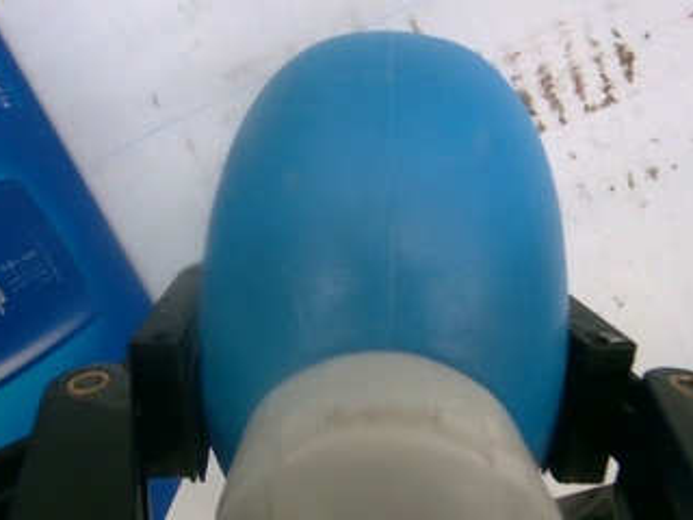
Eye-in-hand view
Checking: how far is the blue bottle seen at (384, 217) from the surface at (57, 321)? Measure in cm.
16.6
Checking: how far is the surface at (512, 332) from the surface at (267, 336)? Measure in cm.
3.7
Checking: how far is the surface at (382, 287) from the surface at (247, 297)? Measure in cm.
2.1
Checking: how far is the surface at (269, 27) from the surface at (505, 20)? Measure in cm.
10.5
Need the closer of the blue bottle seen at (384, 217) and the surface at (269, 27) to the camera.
blue bottle seen at (384, 217)
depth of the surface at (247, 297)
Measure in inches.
2.9
